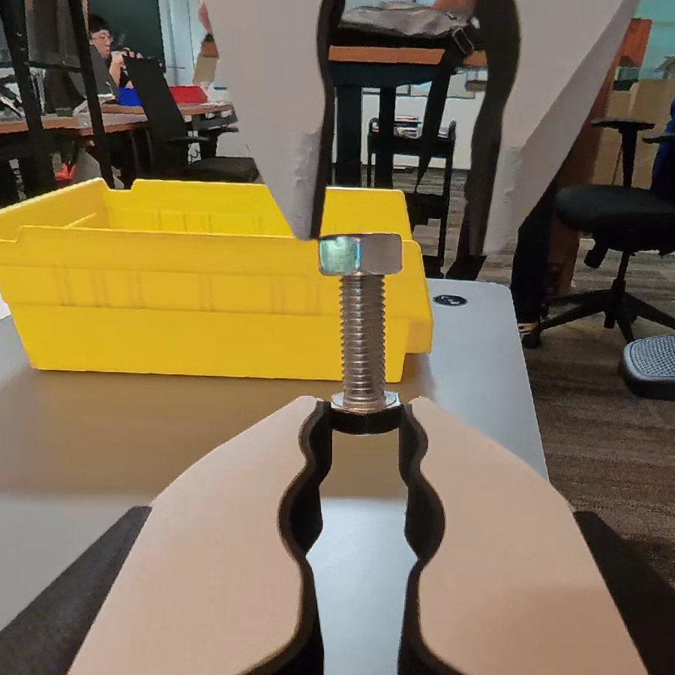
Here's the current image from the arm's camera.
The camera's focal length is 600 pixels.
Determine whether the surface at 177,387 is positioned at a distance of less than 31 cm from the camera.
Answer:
no
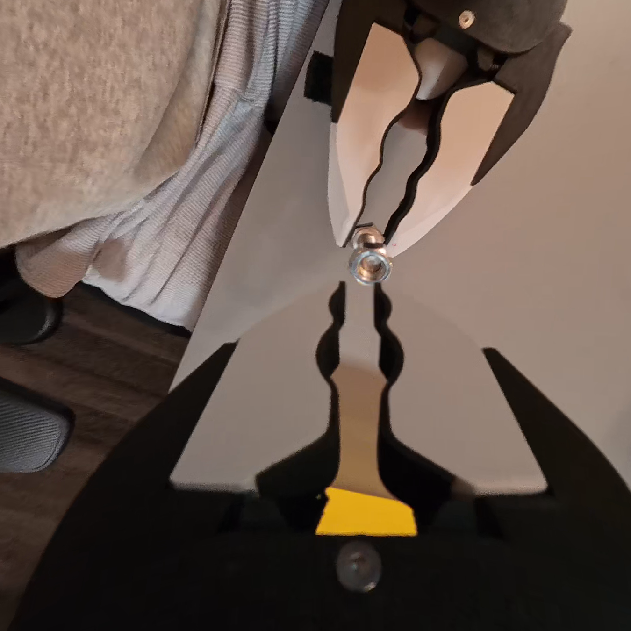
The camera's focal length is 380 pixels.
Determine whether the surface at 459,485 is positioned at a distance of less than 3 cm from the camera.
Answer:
no
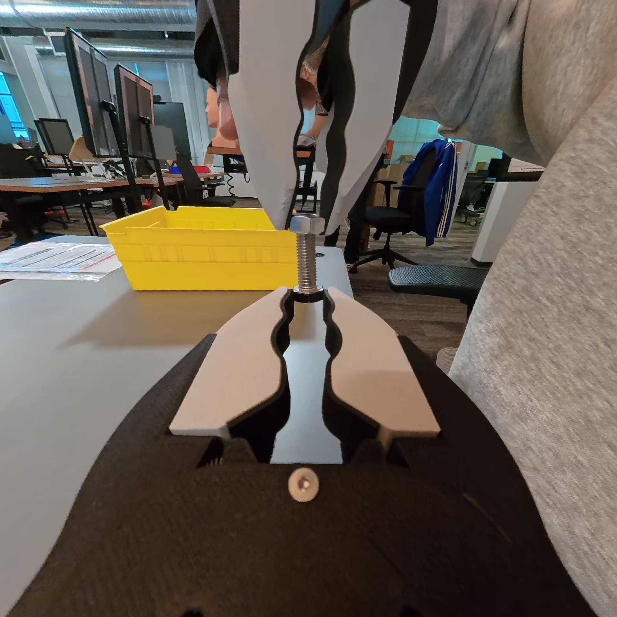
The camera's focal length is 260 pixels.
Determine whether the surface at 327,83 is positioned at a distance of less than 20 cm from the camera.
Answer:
yes
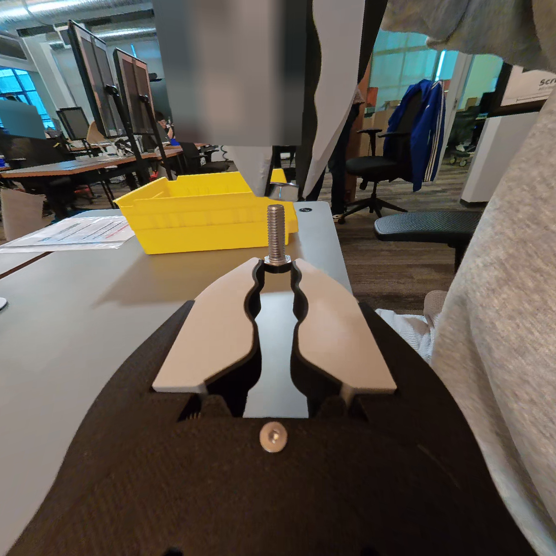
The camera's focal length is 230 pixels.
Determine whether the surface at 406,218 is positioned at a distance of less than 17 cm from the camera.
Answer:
no
